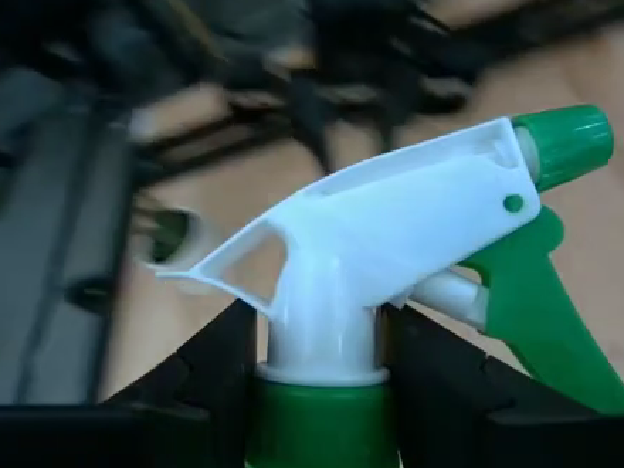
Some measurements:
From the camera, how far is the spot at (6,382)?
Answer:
68.6 inches
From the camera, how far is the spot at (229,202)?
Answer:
21.8 inches
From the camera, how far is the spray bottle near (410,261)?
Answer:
3.4 inches
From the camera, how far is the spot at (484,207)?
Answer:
3.5 inches
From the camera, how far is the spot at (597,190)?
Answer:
15.6 inches
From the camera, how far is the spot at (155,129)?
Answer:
26.8 inches
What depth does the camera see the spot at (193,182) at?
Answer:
23.5 inches
